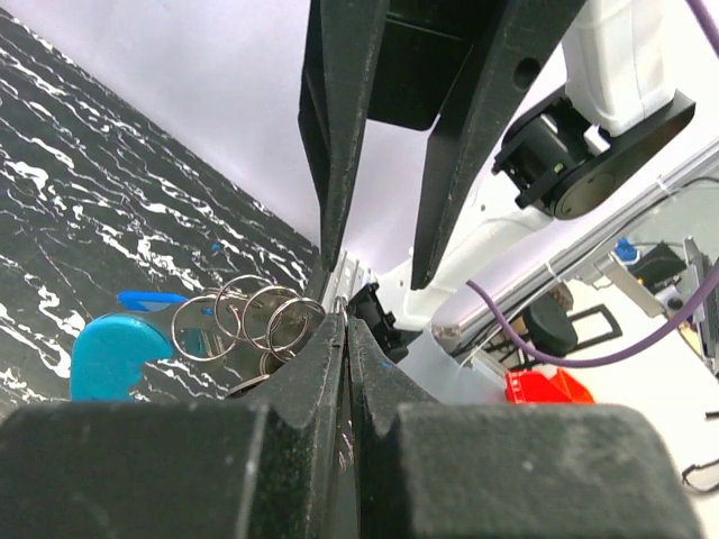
Camera distance of pixel x=100, y=277? Measure in inches. Format: JSON Answer: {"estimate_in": 17.9}
Camera distance of pixel x=257, y=514? Measure in inches. Format: JSON Answer: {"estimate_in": 1.2}
Camera distance of pixel x=320, y=191? Measure in inches. Format: JSON Answer: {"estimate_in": 7.0}
Camera distance of pixel x=256, y=176? Measure in inches. Format: JSON Answer: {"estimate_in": 29.9}
Camera distance of pixel x=360, y=240? Measure in inches. Format: JSON Answer: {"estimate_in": 32.4}
Camera distance of pixel x=272, y=248? Measure in inches. Format: JSON Answer: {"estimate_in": 27.3}
Please report the distance between the lens and pixel x=651, y=108. Measure in inches. Format: JSON Answer: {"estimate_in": 13.2}
